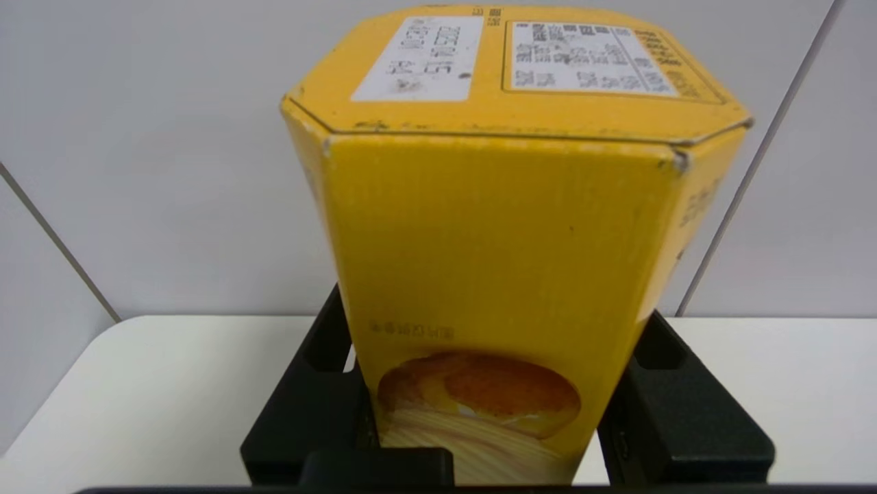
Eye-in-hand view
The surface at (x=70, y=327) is two centimetres above the tabletop.
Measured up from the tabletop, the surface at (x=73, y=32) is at twenty centimetres.
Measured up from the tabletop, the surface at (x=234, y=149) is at fourteen centimetres.
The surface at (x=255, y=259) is five centimetres above the tabletop.
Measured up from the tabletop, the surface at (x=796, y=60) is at eighteen centimetres.
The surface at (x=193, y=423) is zero centimetres above the tabletop.
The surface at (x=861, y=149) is fourteen centimetres above the tabletop.
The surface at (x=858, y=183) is twelve centimetres above the tabletop.
